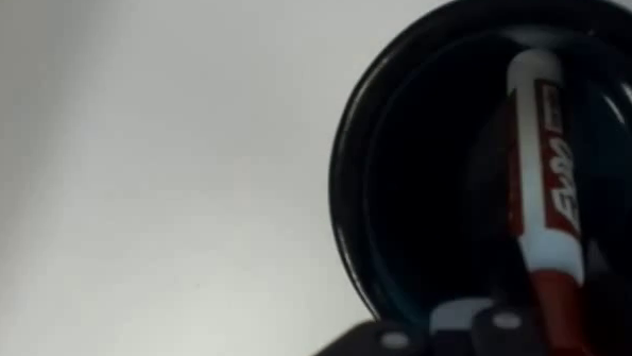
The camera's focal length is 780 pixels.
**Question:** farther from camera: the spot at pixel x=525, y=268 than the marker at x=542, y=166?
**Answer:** no

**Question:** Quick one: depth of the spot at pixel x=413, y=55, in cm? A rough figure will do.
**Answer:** 19 cm

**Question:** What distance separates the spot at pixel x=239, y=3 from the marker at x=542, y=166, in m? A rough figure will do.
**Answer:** 0.16 m

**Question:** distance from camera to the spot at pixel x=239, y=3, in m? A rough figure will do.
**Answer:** 0.30 m

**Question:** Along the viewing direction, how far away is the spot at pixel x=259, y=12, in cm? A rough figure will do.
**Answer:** 30 cm

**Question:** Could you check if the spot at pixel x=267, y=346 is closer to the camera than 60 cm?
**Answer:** yes

